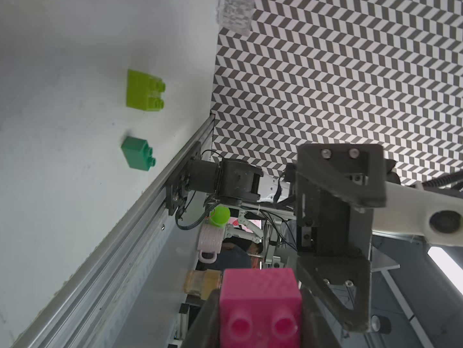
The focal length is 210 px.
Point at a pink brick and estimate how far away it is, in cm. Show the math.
Position in the image: (259, 294)
Endpoints: (220, 309), (301, 309)
Size in the image = 301 - 220 = 81 px
True size ≈ 2.8 cm
Depth = focal length * true size / size in the image = 210 * 2.8 / 81 = 7.3 cm
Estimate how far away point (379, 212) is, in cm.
20.4
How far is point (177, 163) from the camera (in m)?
0.393
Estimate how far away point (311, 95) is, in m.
0.674
